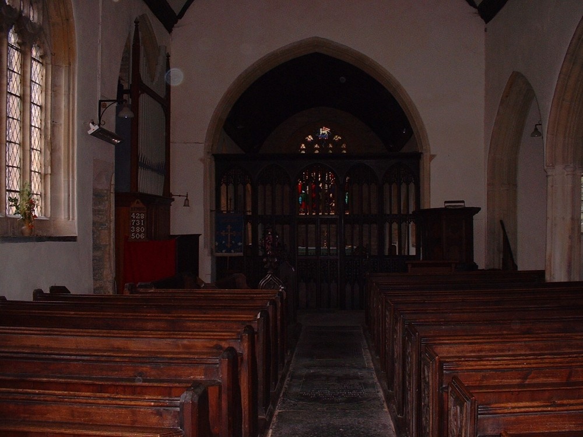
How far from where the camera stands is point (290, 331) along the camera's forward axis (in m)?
6.91

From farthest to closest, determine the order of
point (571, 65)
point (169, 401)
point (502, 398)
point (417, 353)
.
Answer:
point (571, 65) → point (417, 353) → point (502, 398) → point (169, 401)

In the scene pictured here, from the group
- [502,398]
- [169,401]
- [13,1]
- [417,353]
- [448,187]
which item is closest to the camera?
[169,401]

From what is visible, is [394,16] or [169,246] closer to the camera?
[169,246]

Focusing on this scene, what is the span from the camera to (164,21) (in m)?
9.69

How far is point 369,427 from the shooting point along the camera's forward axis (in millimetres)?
3621

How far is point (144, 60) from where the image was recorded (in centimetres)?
860

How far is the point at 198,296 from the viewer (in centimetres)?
480

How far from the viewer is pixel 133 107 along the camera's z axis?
7.68 m

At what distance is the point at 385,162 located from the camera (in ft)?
33.7

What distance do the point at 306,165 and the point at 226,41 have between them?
248 centimetres

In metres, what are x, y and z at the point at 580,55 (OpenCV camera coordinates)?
(3.01, -1.70, 6.33)

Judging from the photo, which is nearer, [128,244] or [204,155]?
[128,244]

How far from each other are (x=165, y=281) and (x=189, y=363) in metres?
3.98

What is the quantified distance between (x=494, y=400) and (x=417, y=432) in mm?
875

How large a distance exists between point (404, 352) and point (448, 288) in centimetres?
239

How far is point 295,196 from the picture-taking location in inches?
407

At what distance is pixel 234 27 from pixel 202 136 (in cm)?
192

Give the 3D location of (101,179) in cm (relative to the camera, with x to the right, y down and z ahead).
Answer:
(-212, -44, 677)

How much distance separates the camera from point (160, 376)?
2.31 metres

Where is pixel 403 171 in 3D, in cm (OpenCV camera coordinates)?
(190, -81, 1032)

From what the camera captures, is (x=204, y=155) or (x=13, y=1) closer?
(x=13, y=1)

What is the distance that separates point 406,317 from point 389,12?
25.6ft
